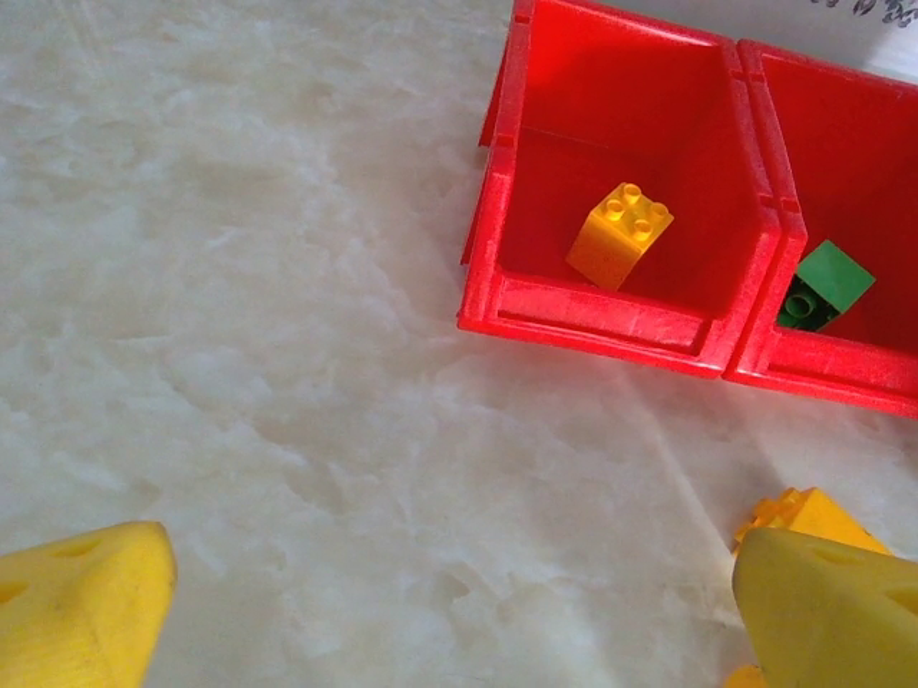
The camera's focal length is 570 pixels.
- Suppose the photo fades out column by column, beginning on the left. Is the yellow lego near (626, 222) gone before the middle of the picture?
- No
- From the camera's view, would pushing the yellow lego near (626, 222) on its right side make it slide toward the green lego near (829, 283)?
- No
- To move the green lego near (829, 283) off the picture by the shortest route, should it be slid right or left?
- Right
